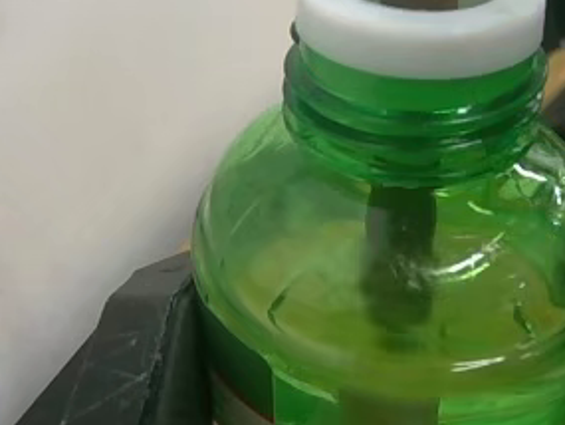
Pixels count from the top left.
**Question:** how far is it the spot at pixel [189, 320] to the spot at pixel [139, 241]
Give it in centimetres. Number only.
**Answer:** 33.2

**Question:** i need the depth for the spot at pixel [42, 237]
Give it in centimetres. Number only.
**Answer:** 33.5

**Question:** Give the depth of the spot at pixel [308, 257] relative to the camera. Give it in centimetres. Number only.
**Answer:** 7.3

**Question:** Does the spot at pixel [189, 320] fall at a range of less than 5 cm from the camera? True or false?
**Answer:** false

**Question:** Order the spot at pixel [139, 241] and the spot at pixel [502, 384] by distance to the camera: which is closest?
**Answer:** spot at pixel [502, 384]

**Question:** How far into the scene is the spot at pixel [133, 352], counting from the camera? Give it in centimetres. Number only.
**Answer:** 7.2

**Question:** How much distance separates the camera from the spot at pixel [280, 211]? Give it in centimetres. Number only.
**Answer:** 7.5

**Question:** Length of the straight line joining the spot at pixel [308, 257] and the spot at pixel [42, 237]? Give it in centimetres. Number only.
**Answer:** 28.2

